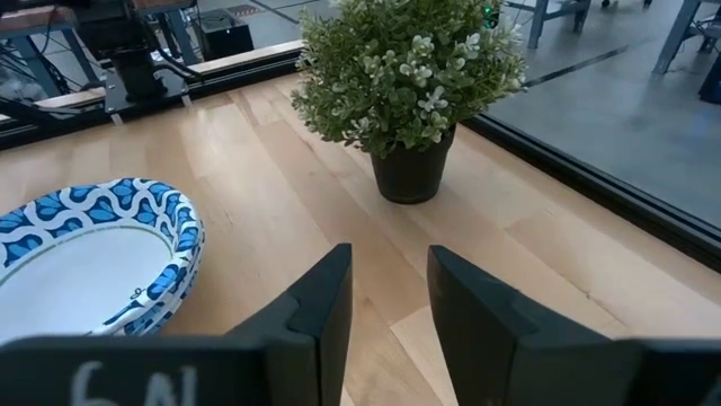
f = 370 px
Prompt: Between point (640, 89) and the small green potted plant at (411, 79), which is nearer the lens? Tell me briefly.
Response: The small green potted plant at (411, 79), it seems.

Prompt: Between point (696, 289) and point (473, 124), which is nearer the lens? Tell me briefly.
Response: Point (696, 289), it seems.

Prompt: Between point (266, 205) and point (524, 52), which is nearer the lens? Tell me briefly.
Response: Point (266, 205), it seems.

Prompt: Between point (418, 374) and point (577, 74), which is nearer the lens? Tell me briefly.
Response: Point (418, 374), it seems.

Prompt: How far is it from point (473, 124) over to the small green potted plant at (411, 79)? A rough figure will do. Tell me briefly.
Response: Roughly 10 in in a straight line.

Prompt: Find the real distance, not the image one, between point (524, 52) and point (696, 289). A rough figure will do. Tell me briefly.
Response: Straight line: 127 in.

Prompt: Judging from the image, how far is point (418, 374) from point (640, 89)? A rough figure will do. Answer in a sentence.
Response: That's roughly 114 in.

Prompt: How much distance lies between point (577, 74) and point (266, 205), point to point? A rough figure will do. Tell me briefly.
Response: 116 in

